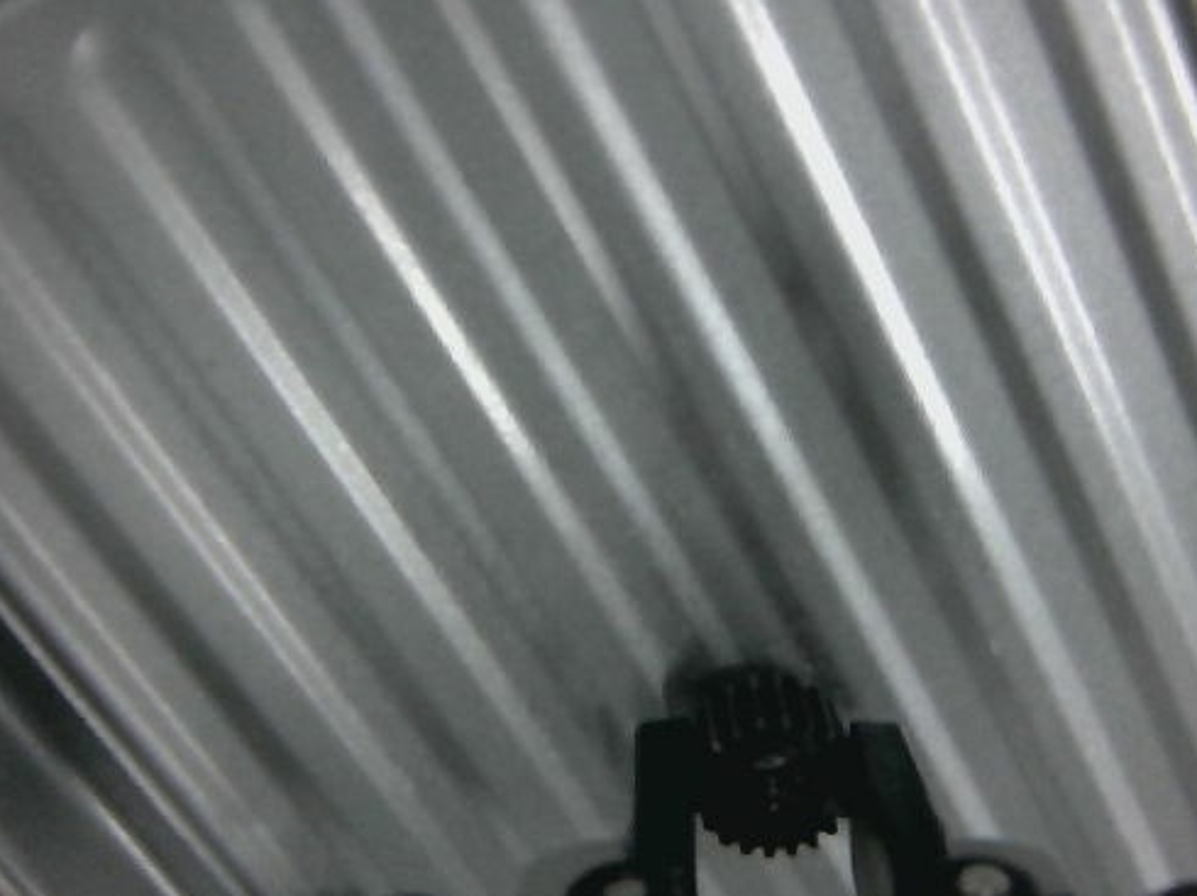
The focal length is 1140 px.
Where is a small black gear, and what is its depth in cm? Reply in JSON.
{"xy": [770, 728], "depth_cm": 14.8}
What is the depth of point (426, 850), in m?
0.16
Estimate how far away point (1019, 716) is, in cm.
16.4
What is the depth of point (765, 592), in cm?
15.5
